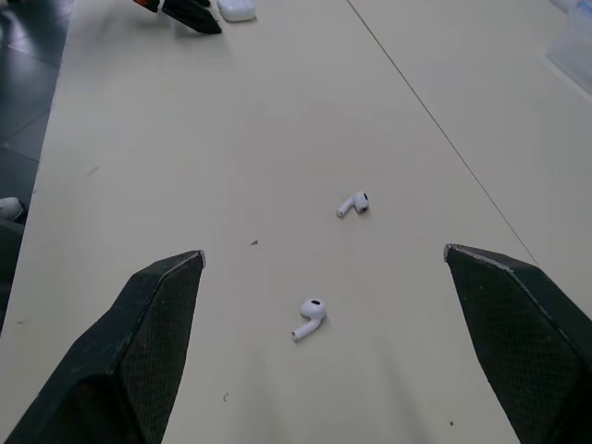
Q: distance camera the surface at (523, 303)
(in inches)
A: It's roughly 2.7 inches from the lens.
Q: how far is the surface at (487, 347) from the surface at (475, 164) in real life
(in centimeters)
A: They're about 32.1 centimeters apart.
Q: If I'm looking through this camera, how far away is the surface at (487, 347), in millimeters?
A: It's roughly 82 millimeters from the lens.
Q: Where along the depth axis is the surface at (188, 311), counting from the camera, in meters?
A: It's roughly 0.090 meters from the lens.
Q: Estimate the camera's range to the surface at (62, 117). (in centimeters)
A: The depth is 34.8 centimeters.
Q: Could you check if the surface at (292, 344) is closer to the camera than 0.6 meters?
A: Yes
